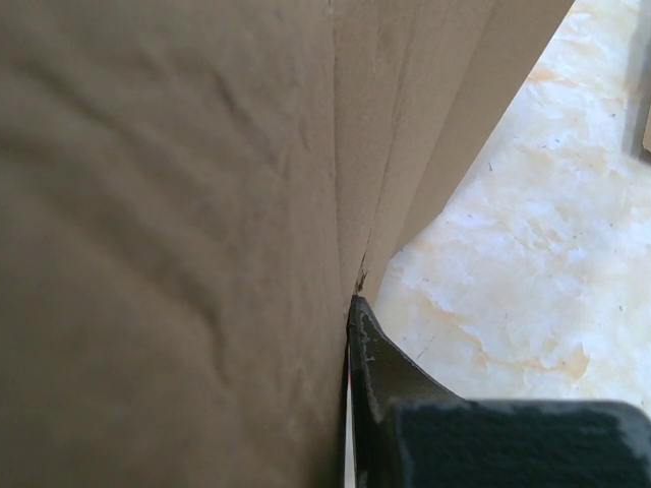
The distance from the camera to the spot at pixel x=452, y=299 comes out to 24 cm.
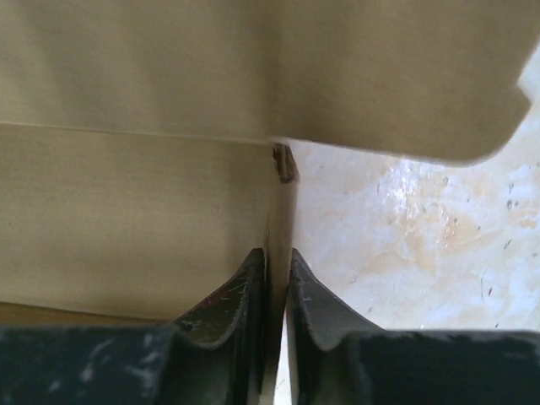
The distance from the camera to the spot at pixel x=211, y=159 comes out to 14 cm.
